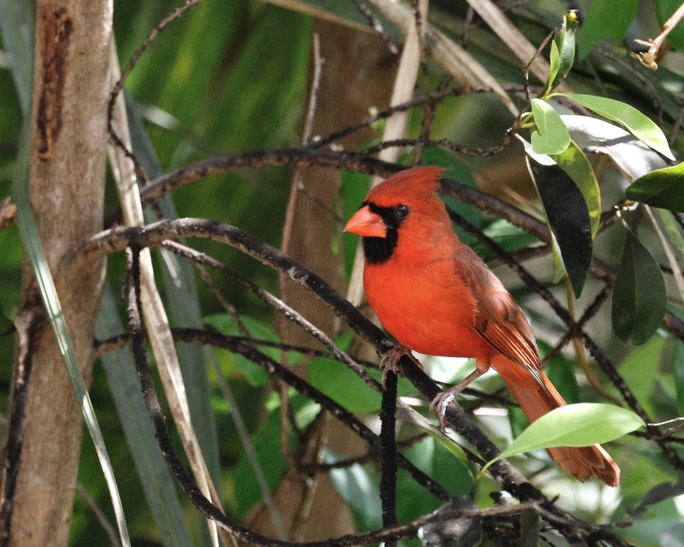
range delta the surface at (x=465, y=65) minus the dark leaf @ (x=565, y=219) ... 5.3 inches.
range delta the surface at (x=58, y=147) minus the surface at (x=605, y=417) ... 7.6 inches.
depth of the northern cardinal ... 28.4 inches.
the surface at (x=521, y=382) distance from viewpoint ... 29.5 inches.
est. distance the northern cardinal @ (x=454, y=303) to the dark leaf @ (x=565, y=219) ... 5.7 inches.
